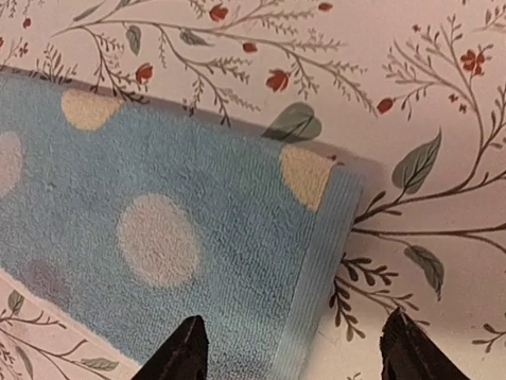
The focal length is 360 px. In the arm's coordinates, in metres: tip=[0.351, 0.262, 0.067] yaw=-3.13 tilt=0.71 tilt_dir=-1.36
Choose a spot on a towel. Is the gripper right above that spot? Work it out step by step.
Towel: pixel (141, 218)
Spot straight below the gripper: (316, 299)
Offset right in the picture ~ -0.086 m
Offset up in the picture ~ 0.037 m
Picture right, in the arm's axes = (cos(yaw), sin(yaw)) = (cos(-3.13), sin(-3.13)) = (-1.000, -0.012)
Picture up, in the arm's axes = (-sin(yaw), cos(yaw)) = (0.012, -1.000)
Move = offset right * picture right + offset up * picture up = -0.086 * (-1.000, -0.012) + 0.037 * (0.012, -1.000) = (0.086, -0.036) m
New position = tip + move = (0.351, 0.262) + (0.086, -0.036) = (0.437, 0.226) m
Distance to move = sqrt(0.086**2 + (-0.036)**2) = 0.093 m
Lined up (within 0.02 m)? 0.093 >= 0.02, so no
